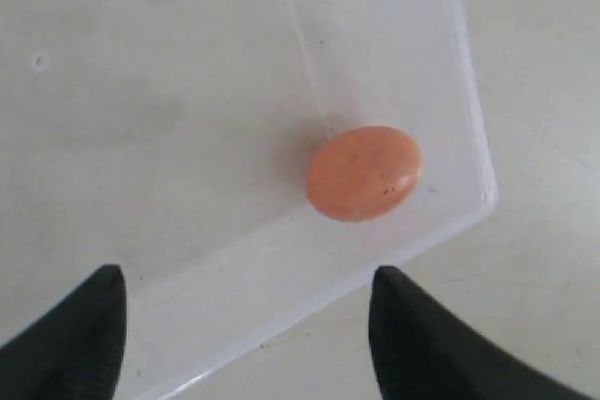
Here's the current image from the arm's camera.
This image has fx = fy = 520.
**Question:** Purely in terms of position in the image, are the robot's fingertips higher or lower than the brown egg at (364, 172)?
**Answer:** In the image, the robot's fingertips appear lower than the brown egg at (364, 172).

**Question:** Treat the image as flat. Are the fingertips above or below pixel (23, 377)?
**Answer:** The fingertips appear above pixel (23, 377) in the image.

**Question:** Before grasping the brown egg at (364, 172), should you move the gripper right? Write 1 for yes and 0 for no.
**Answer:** 1

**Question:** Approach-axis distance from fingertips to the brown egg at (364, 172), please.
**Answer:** It's 0.115 m.

